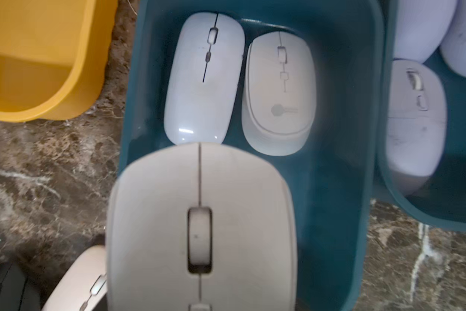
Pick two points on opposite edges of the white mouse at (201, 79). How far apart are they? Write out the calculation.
Actual span ~ 5.6 cm
Opposite edges: (170, 73), (237, 86)
Span in pixels = sqrt((237 - 170)**2 + (86 - 73)**2) = 68 px
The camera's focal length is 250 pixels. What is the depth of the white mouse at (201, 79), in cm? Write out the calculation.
Depth = focal length * actual span / span in pixels = 250 * 5.6 / 68 = 20.6 cm
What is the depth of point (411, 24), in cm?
20.6
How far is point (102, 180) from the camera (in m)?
0.23
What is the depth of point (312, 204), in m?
0.21
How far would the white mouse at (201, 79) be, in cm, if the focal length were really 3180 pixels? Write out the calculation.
Depth = focal length * actual span / span in pixels = 3180 * 5.6 / 68 = 261.9 cm
